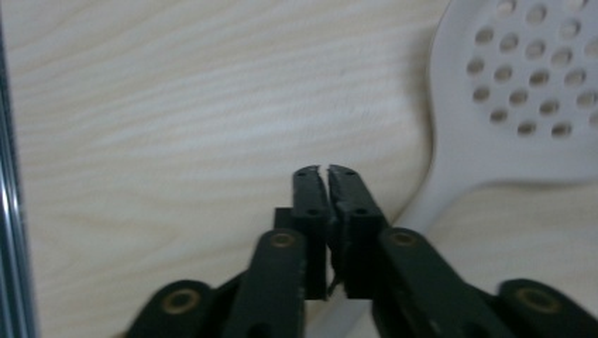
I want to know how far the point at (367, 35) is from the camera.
159 mm
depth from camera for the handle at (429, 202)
150 mm
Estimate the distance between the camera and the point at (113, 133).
167 mm
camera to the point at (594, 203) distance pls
147 mm
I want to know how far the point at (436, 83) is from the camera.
145 mm
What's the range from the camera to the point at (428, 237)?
154 mm
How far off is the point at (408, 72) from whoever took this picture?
157 mm
